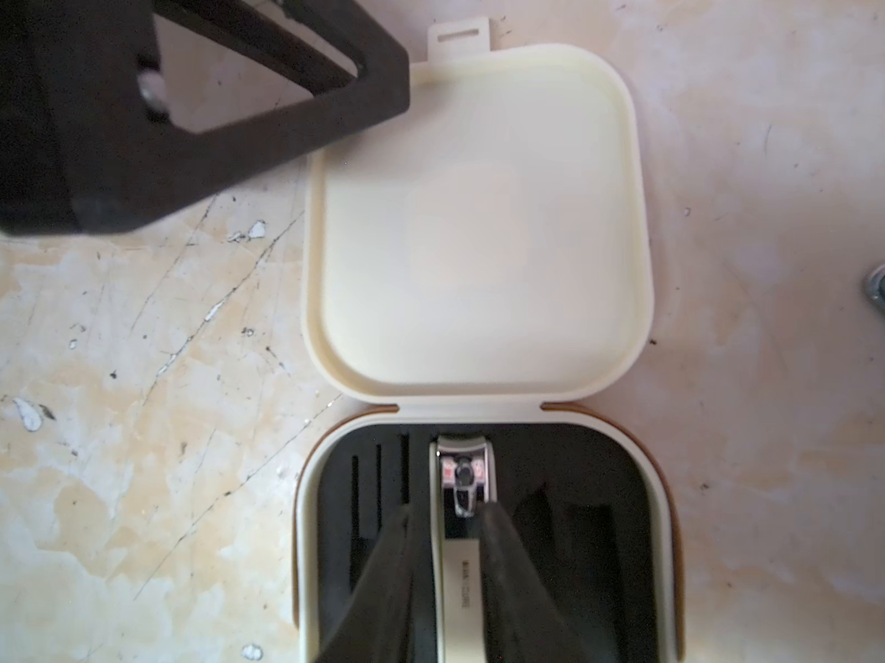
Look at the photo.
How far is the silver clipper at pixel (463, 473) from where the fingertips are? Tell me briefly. Roughly 1.0 in.
